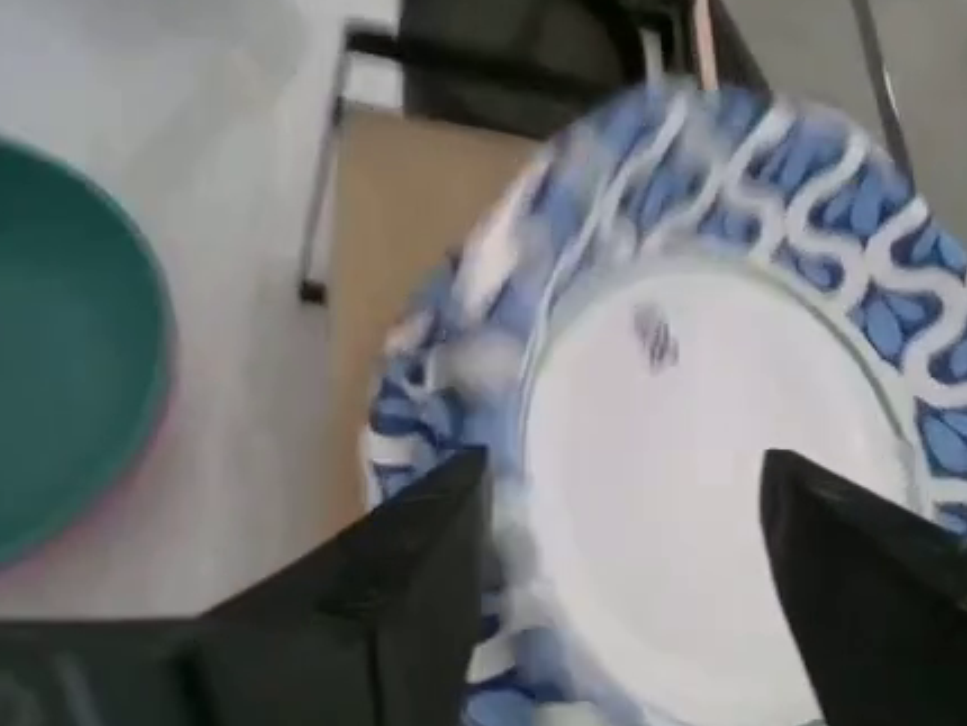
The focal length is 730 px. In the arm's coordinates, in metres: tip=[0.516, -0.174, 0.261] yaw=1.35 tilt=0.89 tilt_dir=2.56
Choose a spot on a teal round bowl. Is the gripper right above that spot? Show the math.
Teal round bowl: at (1, 295)
Spot straight below the gripper: (353, 626)
Error right in the picture ≈ -0.150 m
Error up in the picture ≈ 0.106 m
Picture right, in the arm's axes = (cos(yaw), sin(yaw)) = (cos(1.35), sin(1.35)) = (0.219, 0.976)
Picture up, in the arm's axes = (-sin(yaw), cos(yaw)) = (-0.976, 0.219)
Move = error right · picture right + error up · picture up = -0.150 · (0.219, 0.976) + 0.106 · (-0.976, 0.219) = (-0.136, -0.123) m
Target = tip + move = (0.516, -0.174) + (-0.136, -0.123) = (0.380, -0.297) m
Length of the move = √((-0.136)² + (-0.123)²) = 0.183 m
Lined up (within 0.02 m)? 0.183 ≥ 0.02, so no
